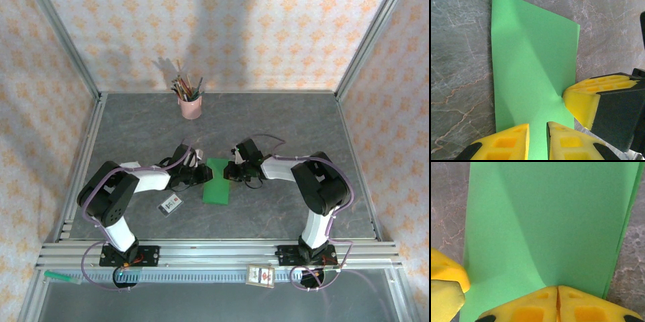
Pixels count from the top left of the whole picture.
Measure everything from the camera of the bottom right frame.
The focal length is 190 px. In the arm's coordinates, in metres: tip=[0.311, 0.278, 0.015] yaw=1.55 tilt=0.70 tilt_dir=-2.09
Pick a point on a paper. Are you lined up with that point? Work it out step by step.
Paper: at (558, 189)
Where the gripper would land if lowered vertically: (560, 294)
Error right in the picture ~ -0.001 m
Error up in the picture ~ 0.050 m
Picture right, in the arm's axes = (cos(yaw), sin(yaw)) = (cos(1.55), sin(1.55)) = (0.021, 1.000)
Picture up, in the arm's axes = (-sin(yaw), cos(yaw)) = (-1.000, 0.021)
Move = error right * picture right + error up * picture up = -0.001 * (0.021, 1.000) + 0.050 * (-1.000, 0.021) = (-0.050, 0.000) m
New position = tip + move = (0.311, 0.278) + (-0.050, 0.000) = (0.261, 0.278) m
Distance to move = sqrt((-0.050)**2 + 0.000**2) = 0.050 m
Lined up (within 0.02 m)? 0.050 >= 0.02, so no
